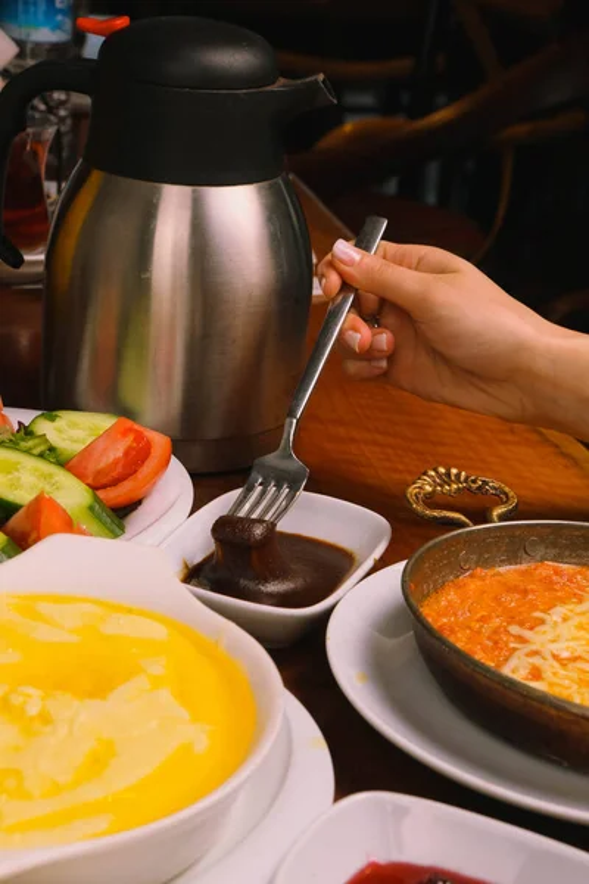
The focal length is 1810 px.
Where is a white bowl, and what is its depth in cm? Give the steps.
Location: (301, 522)
Edges: (180, 575), (389, 537)
Span in pixels = sqrt((389 - 180)^2 + (575 - 537)^2) = 212 px
Real span: about 11.2 cm
Depth = focal length * real span / span in pixels = 1810 * 11.2 / 212 = 95.6 cm
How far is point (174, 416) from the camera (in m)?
1.043
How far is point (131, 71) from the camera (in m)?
0.992
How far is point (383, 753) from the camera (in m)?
0.823
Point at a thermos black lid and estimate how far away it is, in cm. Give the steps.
Location: (190, 102)
Edges: (93, 93), (329, 102)
Span in pixels = sqrt((329 - 93)^2 + (102 - 93)^2) = 236 px
Real span: about 13.1 cm
Depth = focal length * real span / span in pixels = 1810 * 13.1 / 236 = 100.5 cm
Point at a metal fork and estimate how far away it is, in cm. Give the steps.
Location: (281, 464)
Edges: (258, 517), (376, 217)
Span in pixels = sqrt((376 - 258)^2 + (517 - 217)^2) = 322 px
Real span: about 17.8 cm
Depth = focal length * real span / span in pixels = 1810 * 17.8 / 322 = 100.1 cm
